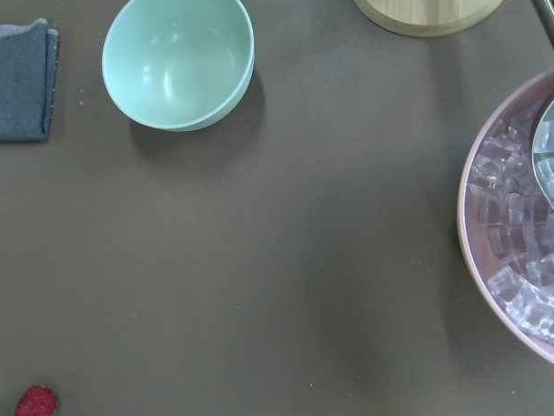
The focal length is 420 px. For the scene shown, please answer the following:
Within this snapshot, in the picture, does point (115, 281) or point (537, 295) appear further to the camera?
point (115, 281)

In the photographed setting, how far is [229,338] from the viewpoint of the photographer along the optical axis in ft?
1.21

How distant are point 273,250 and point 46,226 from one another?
0.23 meters

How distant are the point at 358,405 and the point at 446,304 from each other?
0.11 meters

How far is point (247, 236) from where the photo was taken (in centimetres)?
37.8

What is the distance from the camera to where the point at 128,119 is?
414mm

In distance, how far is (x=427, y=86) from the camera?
0.37 metres

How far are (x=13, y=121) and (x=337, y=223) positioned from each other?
13.52 inches

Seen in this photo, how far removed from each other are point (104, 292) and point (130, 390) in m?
0.09

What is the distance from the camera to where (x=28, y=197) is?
42.2 cm

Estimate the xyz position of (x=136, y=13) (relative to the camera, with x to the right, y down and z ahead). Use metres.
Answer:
(-0.124, -0.172, 0.370)

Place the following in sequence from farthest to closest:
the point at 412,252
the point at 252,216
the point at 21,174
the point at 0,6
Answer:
the point at 0,6 > the point at 21,174 > the point at 252,216 > the point at 412,252

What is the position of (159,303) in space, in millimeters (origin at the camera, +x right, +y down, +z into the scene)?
(-107, 87, 383)

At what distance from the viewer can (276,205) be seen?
1.237 feet

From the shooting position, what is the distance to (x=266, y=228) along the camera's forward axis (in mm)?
376

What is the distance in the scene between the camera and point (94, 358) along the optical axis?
1.271 ft

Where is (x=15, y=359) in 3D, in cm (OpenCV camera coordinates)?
(-25.2, 14.5, 40.1)

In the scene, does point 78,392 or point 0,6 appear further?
point 0,6

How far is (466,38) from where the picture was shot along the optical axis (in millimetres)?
366

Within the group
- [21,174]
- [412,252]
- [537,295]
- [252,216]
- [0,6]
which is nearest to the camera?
[537,295]

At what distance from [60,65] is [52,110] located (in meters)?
0.05

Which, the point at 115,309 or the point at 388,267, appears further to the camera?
the point at 115,309
